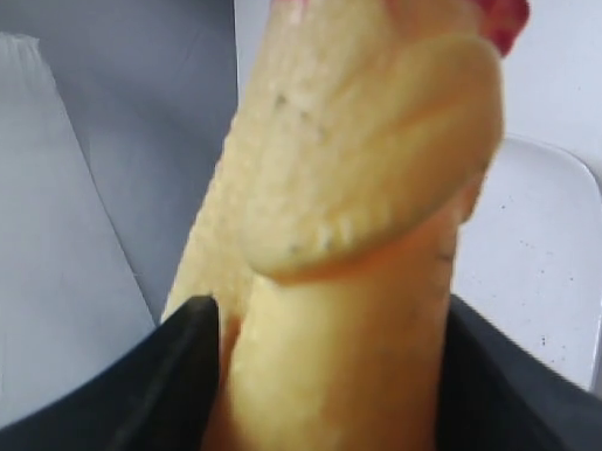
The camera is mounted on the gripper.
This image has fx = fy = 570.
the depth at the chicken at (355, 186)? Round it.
0.09 meters or so.
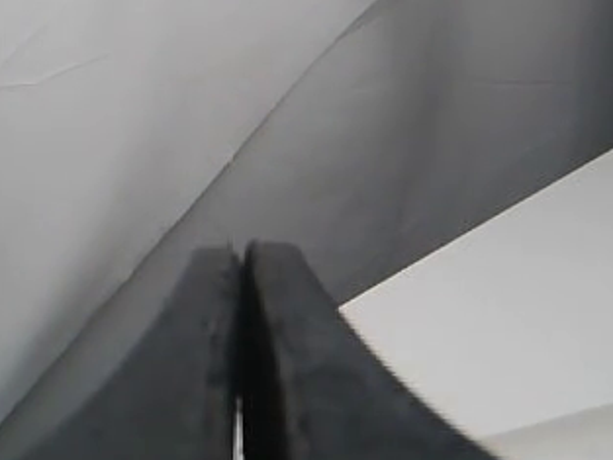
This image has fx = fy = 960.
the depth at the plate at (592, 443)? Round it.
0.56 meters or so.
